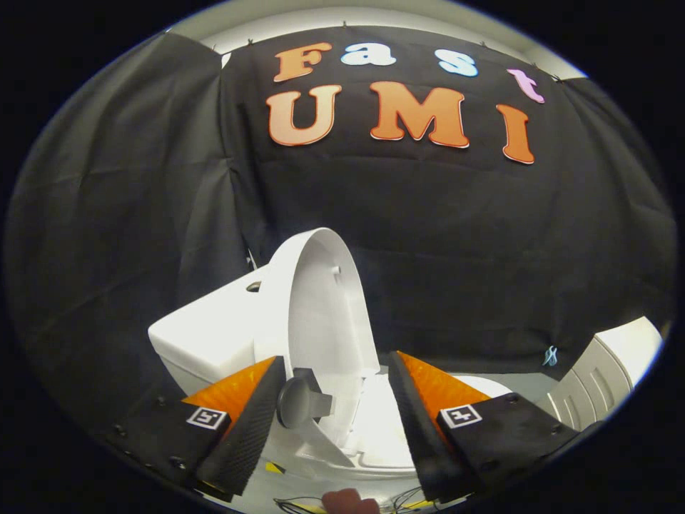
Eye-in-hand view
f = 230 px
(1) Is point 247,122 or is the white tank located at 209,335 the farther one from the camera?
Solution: point 247,122
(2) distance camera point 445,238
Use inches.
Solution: 36.8 inches
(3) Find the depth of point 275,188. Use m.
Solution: 1.023 metres
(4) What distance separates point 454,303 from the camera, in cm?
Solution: 102.3 centimetres
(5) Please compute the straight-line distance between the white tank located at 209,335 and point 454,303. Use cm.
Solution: 110.4 centimetres
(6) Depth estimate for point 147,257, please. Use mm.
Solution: 606 millimetres
